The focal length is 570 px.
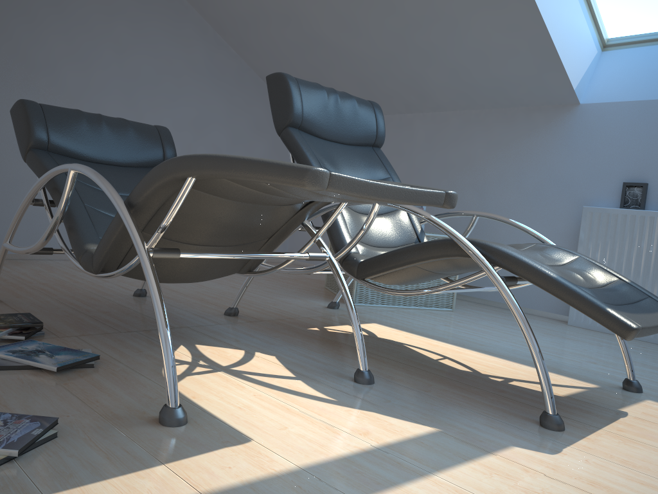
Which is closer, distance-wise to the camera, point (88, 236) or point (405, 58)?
point (88, 236)

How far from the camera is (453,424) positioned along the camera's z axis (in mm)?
1708

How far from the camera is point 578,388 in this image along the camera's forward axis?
2.26 metres

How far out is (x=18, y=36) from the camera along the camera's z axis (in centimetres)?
403

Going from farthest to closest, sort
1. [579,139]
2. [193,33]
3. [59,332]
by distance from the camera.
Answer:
[193,33] > [579,139] > [59,332]

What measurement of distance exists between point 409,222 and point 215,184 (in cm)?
149

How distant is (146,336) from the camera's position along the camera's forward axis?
237 cm

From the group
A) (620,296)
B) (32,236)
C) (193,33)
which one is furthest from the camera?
(193,33)

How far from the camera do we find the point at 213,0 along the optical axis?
15.5 ft

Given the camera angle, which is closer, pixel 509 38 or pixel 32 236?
pixel 509 38

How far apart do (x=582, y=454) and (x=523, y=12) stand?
2760mm

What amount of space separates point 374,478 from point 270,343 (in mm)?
1217

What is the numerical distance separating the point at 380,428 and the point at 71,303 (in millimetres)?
1924

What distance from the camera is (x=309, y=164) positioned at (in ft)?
8.72

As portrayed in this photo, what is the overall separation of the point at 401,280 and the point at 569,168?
2.09 m

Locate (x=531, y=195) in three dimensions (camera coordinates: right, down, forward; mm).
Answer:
(1477, -372, 4151)

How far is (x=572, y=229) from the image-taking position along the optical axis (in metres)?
3.93

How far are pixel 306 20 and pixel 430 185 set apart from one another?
1651mm

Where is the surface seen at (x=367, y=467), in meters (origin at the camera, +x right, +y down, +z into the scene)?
(0.09, 0.52, 1.36)

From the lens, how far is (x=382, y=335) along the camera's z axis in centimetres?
287

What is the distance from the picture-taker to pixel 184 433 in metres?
1.44

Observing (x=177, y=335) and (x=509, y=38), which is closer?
(x=177, y=335)

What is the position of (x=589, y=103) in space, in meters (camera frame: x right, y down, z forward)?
(1.77, -0.97, 3.88)
